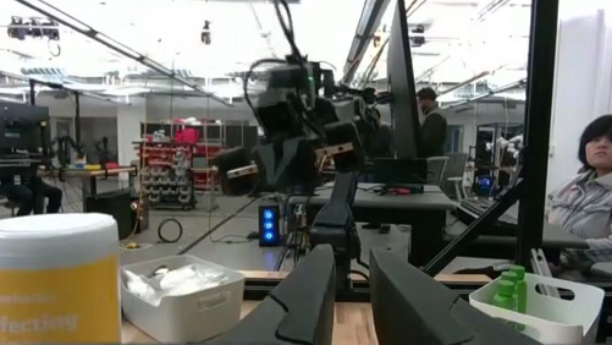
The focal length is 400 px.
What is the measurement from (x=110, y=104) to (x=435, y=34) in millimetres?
3452

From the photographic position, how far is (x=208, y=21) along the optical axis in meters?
4.156

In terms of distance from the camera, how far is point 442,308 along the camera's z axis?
6.8cm

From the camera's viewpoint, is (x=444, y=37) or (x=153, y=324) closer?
(x=153, y=324)

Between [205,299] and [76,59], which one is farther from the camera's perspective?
[76,59]

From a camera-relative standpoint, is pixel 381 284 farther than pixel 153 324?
No

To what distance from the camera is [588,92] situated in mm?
2678

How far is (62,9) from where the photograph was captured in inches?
154.07

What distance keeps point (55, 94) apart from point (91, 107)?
0.392m

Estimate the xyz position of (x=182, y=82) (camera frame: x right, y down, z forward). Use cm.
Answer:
(-131.0, -95.1, 429.3)

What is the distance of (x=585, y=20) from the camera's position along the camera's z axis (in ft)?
8.731

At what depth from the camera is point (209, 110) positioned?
429.7cm

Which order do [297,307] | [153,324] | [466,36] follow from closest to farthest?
[297,307]
[153,324]
[466,36]

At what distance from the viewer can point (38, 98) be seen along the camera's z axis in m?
4.195

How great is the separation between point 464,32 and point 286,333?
4523mm

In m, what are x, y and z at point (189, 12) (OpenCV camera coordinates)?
(-1.171, -1.609, 4.104)

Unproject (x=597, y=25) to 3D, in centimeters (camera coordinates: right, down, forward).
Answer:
(196.1, -98.8, 263.2)

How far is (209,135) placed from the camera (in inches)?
162.28

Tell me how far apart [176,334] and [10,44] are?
4930mm

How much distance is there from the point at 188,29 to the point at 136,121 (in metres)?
1.098

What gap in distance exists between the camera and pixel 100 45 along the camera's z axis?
13.891 feet

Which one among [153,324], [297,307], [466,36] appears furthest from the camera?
[466,36]

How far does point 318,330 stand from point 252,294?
0.537 metres
